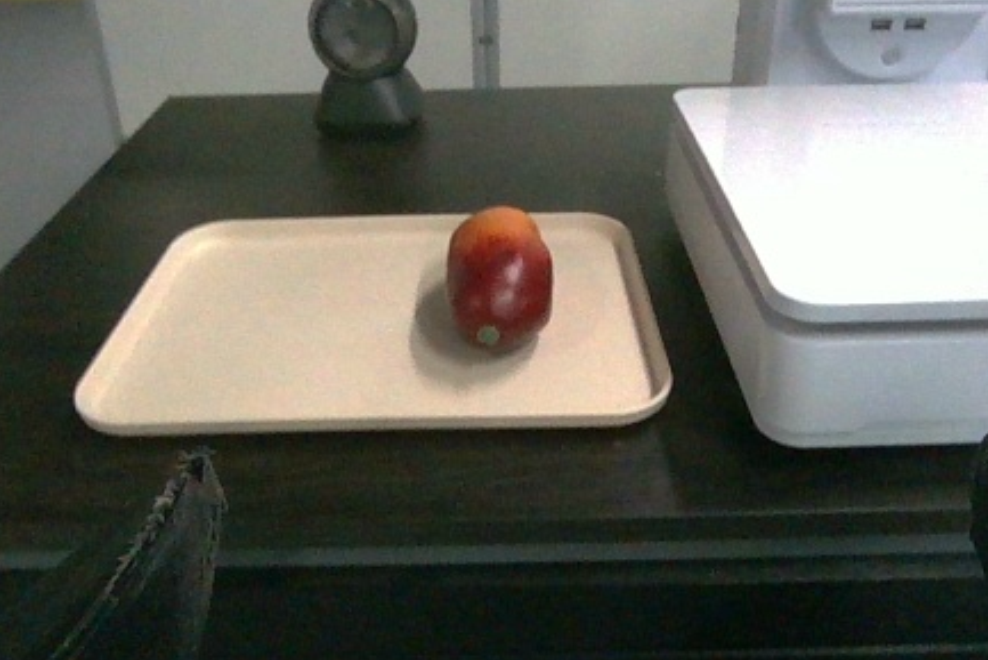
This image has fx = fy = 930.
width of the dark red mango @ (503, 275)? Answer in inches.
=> 2.3 inches
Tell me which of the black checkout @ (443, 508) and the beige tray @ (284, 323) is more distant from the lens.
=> the beige tray
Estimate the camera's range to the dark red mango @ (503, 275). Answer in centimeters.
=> 48.7 centimeters
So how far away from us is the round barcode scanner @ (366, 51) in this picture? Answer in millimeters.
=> 788 millimeters
